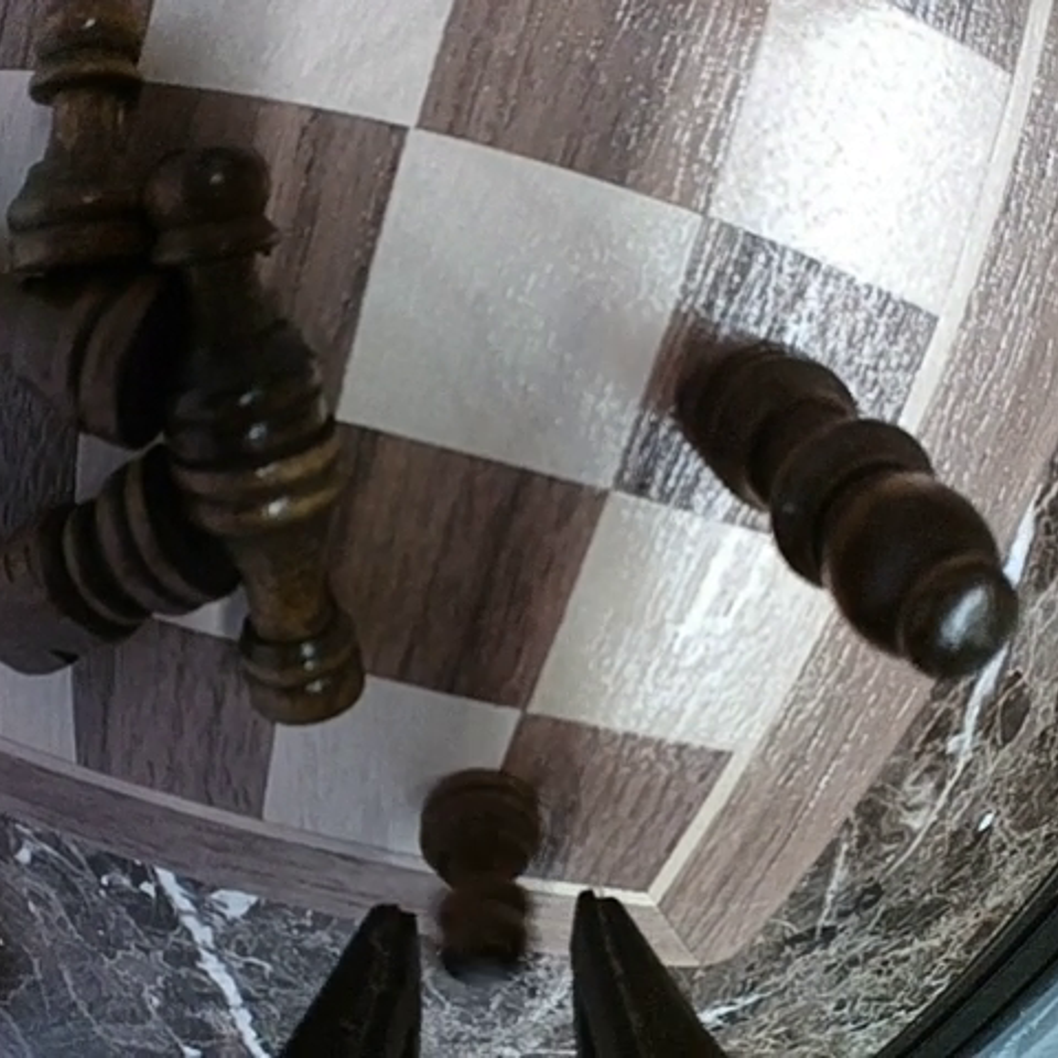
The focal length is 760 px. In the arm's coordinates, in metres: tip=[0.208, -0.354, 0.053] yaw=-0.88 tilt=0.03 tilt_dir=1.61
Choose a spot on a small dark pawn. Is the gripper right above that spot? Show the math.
Small dark pawn: at (481, 821)
Going straight down, the gripper lands at: (498, 863)
Error right in the image ≈ -0.002 m
Error up in the image ≈ 0.015 m
Image right, in the arm's axes = (cos(yaw), sin(yaw)) = (cos(-0.88), sin(-0.88)) = (0.637, -0.771)
Image up, in the arm's axes = (-sin(yaw), cos(yaw)) = (0.771, 0.637)
Move = error right × image right + error up × image up = -0.002 × (0.637, -0.771) + 0.015 × (0.771, 0.637) = (0.010, 0.011) m
Goal = tip + move = (0.208, -0.354) + (0.010, 0.011) = (0.218, -0.343) m
Distance to move = √(0.010² + 0.011²) = 0.015 m
Lined up (within 0.02 m)? 0.015 < 0.02, so yes
